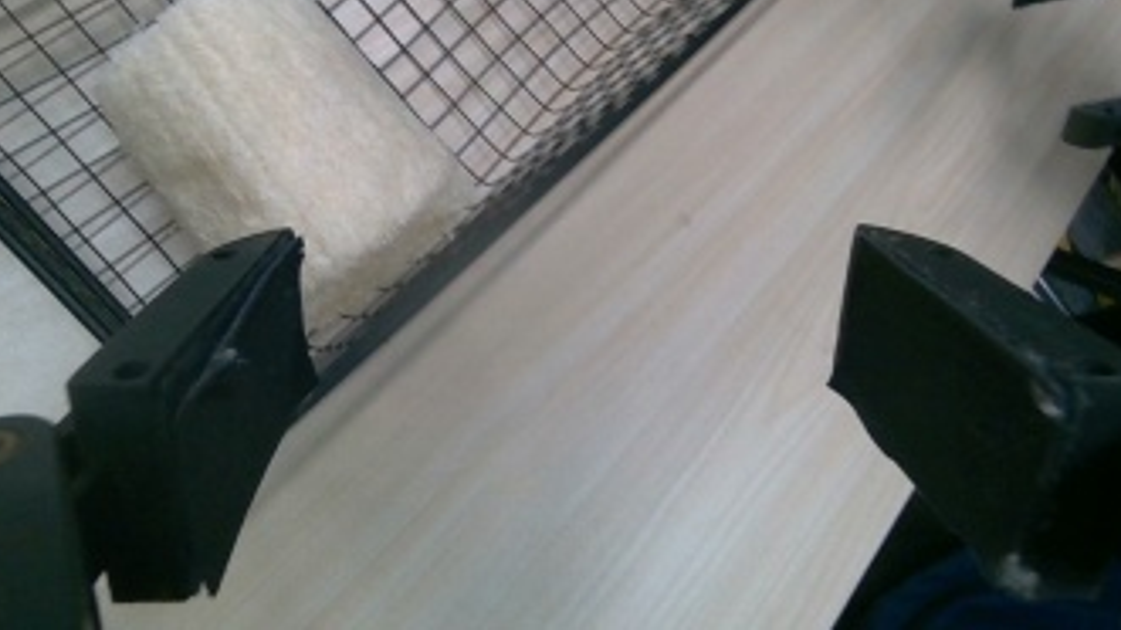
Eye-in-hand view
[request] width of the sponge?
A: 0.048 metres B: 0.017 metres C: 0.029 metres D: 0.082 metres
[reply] D: 0.082 metres
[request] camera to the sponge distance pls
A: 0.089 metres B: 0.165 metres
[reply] B: 0.165 metres
